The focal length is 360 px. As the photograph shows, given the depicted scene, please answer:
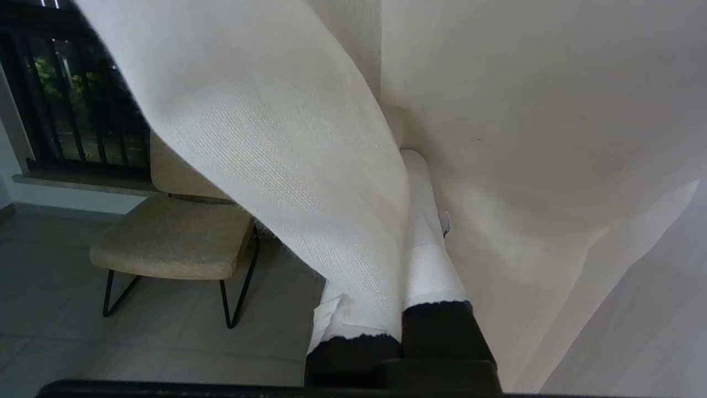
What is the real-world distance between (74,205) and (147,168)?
508 millimetres

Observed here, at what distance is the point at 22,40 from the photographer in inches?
69.80

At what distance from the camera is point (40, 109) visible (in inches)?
77.28

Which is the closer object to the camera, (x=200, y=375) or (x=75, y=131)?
(x=200, y=375)

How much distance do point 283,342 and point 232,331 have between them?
256mm

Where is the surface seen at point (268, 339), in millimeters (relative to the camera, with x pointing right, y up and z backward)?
(-418, -646, -1679)

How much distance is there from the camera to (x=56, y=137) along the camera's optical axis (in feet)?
6.738

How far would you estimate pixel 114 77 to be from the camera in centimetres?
188.2

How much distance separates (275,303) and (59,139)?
64.08 inches

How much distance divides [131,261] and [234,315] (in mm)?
534

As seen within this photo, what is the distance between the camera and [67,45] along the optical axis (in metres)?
1.791

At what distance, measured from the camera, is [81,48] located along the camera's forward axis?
5.917 ft

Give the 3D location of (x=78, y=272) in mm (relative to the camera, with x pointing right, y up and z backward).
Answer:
(-1469, -361, -1851)

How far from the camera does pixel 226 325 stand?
169.9 cm

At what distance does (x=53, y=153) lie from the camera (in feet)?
6.886
